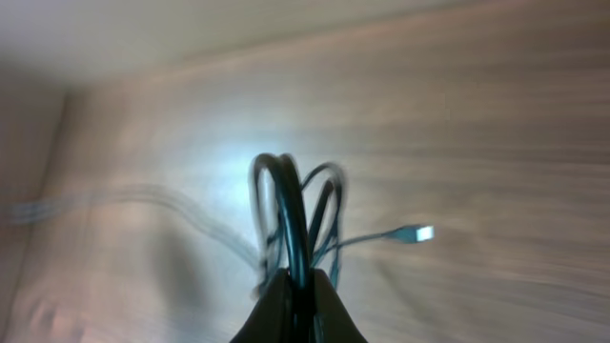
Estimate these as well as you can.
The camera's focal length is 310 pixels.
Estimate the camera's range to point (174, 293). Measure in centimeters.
58.2 centimeters
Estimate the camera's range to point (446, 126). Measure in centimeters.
43.4 centimeters
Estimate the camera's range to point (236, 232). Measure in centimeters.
55.0 centimeters
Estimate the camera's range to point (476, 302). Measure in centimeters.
37.3 centimeters
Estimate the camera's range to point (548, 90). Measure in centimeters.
38.8 centimeters
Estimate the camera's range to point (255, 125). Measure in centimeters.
58.6 centimeters
